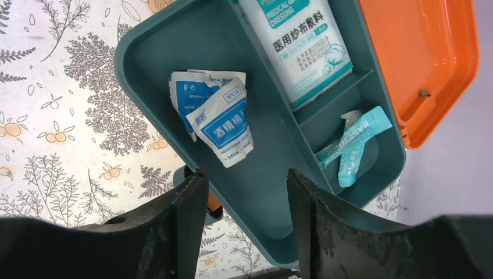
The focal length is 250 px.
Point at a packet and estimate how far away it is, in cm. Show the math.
Pixel: (218, 121)
Endpoints: (210, 97), (252, 149)
Size in the image = √((252 - 210)² + (149 - 97)²) = 67 px
Physical size ≈ 4.6 cm
Depth = focal length × physical size / size in the image = 250 × 4.6 / 67 = 17.2 cm
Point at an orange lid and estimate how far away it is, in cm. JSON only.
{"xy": [421, 30], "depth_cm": 26.8}
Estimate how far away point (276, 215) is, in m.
0.23
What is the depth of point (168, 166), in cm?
29.0
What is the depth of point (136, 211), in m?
0.09
